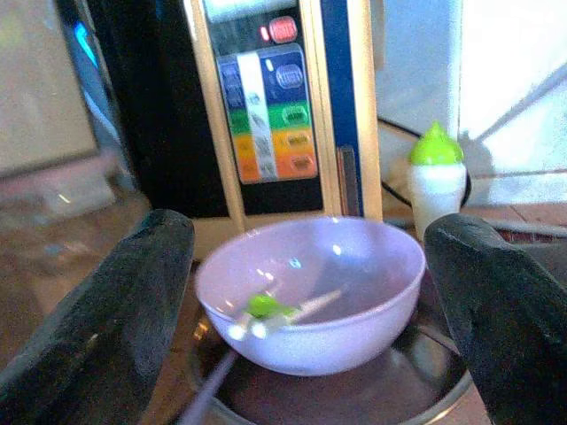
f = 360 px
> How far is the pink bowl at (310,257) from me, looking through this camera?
29.1 centimeters
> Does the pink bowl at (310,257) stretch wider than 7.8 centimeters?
Yes
